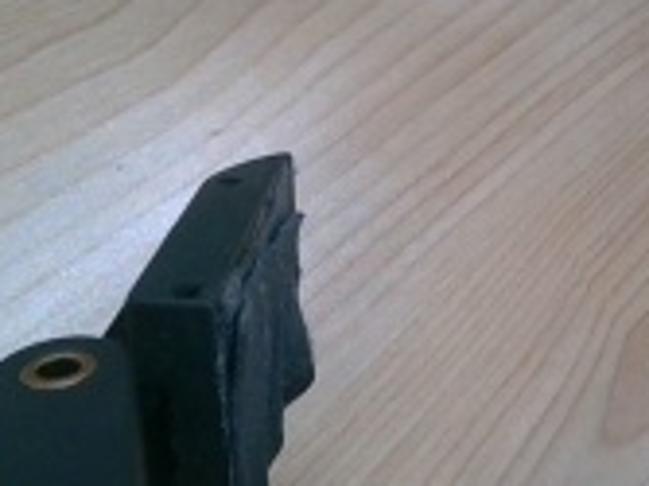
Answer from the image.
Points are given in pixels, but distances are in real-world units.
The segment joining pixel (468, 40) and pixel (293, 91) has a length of 5 centimetres.
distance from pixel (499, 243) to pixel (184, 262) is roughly 11 centimetres
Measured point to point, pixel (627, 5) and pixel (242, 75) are 11 centimetres apart.
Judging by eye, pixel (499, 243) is 17 centimetres from the camera.
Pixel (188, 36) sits 17 centimetres from the camera.
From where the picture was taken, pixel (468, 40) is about 19 centimetres away.
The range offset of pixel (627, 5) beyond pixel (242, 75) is 4 centimetres.
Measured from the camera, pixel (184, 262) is 8 centimetres away.
